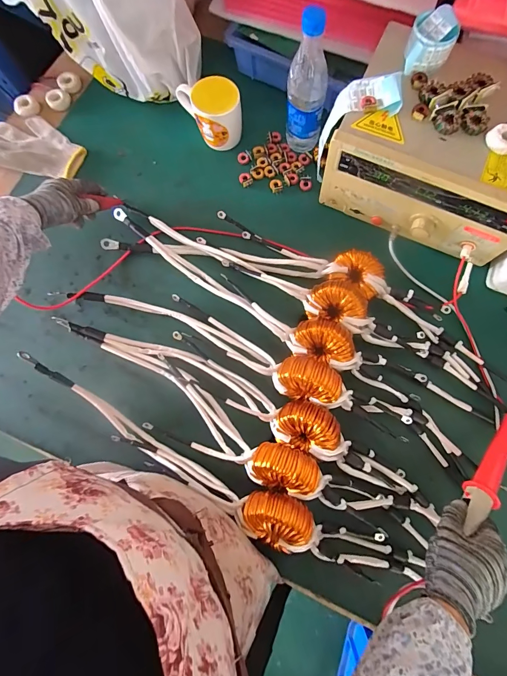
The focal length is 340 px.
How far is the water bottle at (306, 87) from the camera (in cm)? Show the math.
Edges: (313, 5), (301, 153)
Actual size ≈ 24.5 cm
Size in pixels = √((313 − 301)² + (153 − 5)²) = 148 px
Distance = focal length × actual size / size in pixels = 340 × 24.5 / 148 = 56.3 cm
